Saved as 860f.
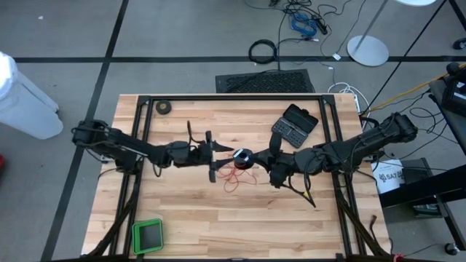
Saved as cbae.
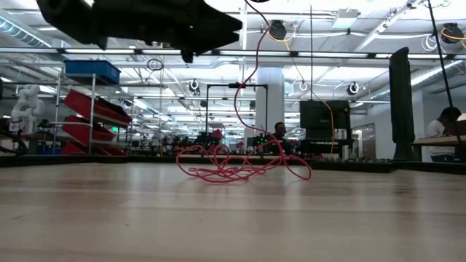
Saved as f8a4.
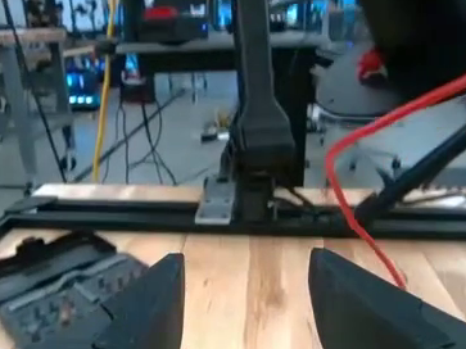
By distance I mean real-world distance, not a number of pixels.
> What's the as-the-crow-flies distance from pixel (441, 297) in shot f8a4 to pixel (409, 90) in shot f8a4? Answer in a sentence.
My estimate is 42.1 cm.
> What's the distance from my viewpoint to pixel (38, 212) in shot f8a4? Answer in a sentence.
Its depth is about 62.6 cm.
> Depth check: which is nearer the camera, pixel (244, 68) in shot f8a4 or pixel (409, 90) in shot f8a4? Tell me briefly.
Closer: pixel (409, 90) in shot f8a4
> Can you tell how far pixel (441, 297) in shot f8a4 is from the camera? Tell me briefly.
About 45.5 cm.
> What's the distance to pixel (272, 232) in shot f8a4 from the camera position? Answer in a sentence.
The depth is 58.1 cm.
